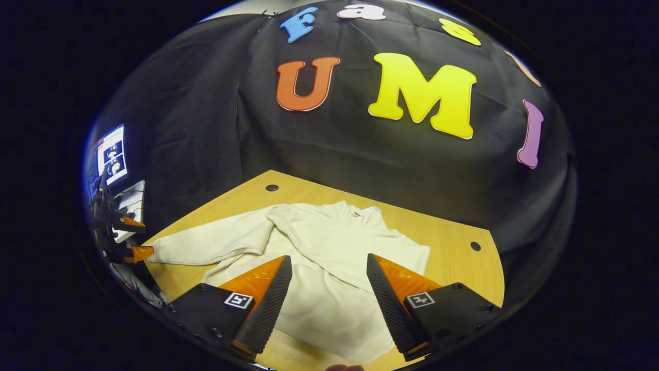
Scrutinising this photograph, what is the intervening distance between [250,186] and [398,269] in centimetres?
68.6

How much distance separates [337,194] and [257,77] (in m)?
0.785

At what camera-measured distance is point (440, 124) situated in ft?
1.342

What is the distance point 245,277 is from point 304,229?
36.7cm

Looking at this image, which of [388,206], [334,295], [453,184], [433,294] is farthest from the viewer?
[388,206]

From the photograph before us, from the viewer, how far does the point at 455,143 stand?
41.1cm

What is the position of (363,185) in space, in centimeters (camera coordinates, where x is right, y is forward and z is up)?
(13.3, 65.5, 1.7)

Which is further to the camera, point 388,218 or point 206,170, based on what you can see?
point 206,170

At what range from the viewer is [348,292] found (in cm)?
27.4

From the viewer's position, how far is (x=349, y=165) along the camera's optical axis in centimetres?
63.8

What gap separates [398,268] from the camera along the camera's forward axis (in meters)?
0.111

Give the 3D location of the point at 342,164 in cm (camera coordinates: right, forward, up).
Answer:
(4.6, 65.1, 11.2)

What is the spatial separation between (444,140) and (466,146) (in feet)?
0.292

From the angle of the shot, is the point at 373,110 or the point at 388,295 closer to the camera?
the point at 388,295

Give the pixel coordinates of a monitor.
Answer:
(110,157)

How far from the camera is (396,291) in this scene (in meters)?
0.082

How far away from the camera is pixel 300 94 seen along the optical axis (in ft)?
1.895

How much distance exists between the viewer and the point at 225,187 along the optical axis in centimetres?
86.5
